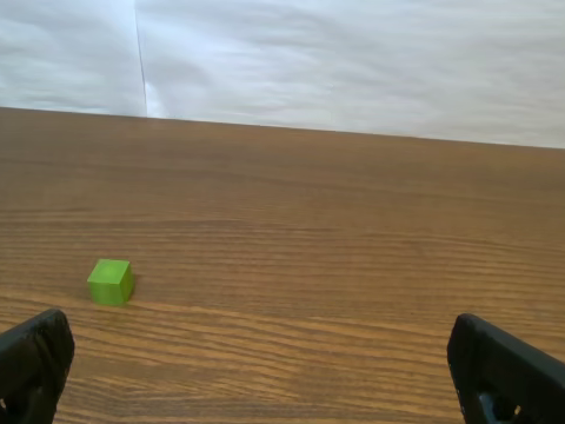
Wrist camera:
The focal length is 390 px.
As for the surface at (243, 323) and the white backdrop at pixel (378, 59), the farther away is the white backdrop at pixel (378, 59).
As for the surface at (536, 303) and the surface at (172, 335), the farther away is the surface at (536, 303).
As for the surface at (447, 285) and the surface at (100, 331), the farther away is the surface at (447, 285).
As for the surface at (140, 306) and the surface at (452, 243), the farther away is the surface at (452, 243).
